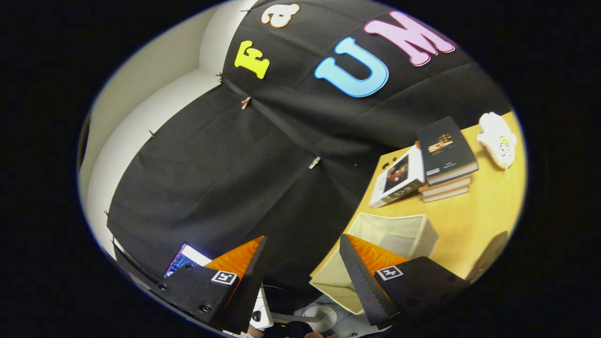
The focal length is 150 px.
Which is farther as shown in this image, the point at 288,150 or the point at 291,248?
the point at 288,150

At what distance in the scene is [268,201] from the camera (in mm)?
919

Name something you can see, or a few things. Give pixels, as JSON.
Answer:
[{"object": "white soft toy", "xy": [497, 138]}, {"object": "pale fabric storage box", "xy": [399, 232]}, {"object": "wooden table", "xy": [474, 220]}]

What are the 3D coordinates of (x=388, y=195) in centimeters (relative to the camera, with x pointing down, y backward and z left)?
(7.9, -46.4, -28.3)

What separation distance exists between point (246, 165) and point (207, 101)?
0.848 meters

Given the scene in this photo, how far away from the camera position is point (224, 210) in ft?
2.657

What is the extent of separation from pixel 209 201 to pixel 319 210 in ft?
2.333

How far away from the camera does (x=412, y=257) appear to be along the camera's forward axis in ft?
0.573

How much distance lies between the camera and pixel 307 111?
0.880 meters

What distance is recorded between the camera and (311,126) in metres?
0.980

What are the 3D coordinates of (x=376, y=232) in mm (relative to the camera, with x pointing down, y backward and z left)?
(195, -392, -211)

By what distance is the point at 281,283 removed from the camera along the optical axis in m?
0.759

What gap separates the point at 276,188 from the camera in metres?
0.959

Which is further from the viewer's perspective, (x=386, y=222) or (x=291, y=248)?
(x=291, y=248)

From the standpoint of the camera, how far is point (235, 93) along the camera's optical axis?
3.658ft

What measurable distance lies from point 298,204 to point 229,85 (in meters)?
1.331

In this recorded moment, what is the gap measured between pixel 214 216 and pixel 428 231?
982 mm

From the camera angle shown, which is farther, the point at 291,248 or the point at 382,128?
the point at 291,248
